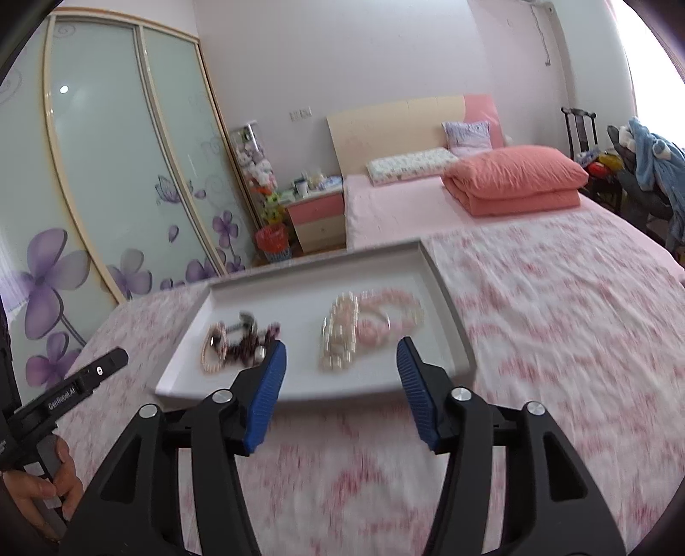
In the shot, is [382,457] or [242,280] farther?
[242,280]

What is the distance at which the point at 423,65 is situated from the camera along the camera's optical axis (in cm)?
160.6

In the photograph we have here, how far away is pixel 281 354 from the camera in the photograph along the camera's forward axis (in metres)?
0.11

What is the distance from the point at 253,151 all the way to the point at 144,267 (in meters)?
1.31

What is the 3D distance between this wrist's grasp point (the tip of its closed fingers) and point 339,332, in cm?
12.9

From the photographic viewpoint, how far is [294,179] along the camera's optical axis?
221.3 cm

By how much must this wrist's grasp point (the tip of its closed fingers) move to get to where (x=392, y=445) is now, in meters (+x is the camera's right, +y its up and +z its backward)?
(0.036, -0.087, -0.035)

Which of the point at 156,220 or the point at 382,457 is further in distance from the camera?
the point at 156,220

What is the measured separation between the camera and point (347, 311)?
27.0cm

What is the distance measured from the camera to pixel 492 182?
0.94 metres

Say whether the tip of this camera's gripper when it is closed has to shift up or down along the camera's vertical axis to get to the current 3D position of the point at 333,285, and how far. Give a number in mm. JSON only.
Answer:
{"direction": "up", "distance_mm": 26}

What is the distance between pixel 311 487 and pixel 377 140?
2224 millimetres

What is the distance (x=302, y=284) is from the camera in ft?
1.21

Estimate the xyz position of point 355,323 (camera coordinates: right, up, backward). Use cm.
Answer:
(1.3, -4.5, -25.8)

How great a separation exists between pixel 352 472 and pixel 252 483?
0.267ft

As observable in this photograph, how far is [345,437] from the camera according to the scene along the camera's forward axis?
0.18 meters

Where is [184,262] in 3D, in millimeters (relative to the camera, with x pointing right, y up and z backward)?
(-927, 90, -1361)

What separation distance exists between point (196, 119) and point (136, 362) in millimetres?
1981

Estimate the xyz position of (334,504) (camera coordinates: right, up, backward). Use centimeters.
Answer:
(-0.5, -15.7, -13.2)

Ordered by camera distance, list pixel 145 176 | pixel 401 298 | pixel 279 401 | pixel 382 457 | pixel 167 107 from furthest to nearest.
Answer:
pixel 167 107, pixel 145 176, pixel 401 298, pixel 279 401, pixel 382 457

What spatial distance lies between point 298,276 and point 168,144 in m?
1.53

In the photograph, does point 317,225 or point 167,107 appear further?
point 317,225

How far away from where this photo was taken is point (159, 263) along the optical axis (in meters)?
1.15

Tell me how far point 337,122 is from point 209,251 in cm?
140.2

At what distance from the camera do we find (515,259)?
11.72 inches

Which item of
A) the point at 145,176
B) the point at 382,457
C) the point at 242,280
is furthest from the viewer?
the point at 145,176

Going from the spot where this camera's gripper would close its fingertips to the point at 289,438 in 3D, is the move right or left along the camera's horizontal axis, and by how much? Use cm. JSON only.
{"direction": "left", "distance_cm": 4.4}
